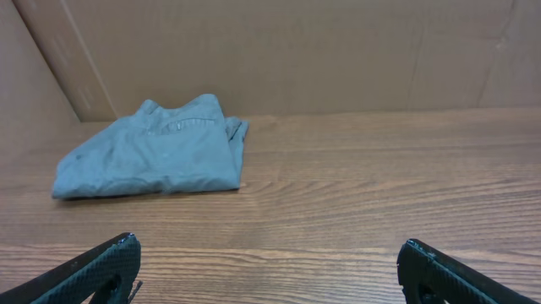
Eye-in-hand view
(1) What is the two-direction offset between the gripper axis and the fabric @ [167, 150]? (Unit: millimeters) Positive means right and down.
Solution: (-166, 118)
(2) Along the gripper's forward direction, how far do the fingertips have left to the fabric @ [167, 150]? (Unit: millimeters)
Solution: 325
